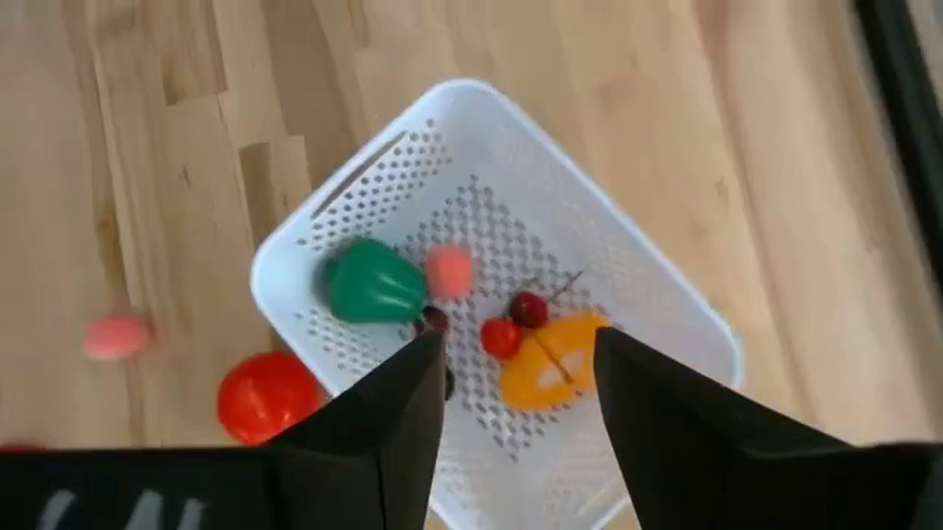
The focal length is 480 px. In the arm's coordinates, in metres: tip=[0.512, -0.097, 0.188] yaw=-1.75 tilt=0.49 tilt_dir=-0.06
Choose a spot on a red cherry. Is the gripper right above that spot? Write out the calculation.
Red cherry: at (503, 336)
Going straight down, the gripper lands at: (519, 333)
Error right in the picture ~ -0.009 m
Error up in the picture ~ -0.002 m
Picture right, in the arm's axes = (cos(yaw), sin(yaw)) = (cos(-1.75), sin(-1.75)) = (-0.178, -0.984)
Picture up, in the arm's axes = (-sin(yaw), cos(yaw)) = (0.984, -0.178)
Move = error right * picture right + error up * picture up = -0.009 * (-0.178, -0.984) + (-0.002) * (0.984, -0.178) = (0.000, 0.009) m
Target = tip + move = (0.512, -0.097) + (0.000, 0.009) = (0.512, -0.088) m
Distance to move = sqrt(0.000**2 + 0.009**2) = 0.009 m
Lined up (within 0.02 m)? 0.009 < 0.02, so yes
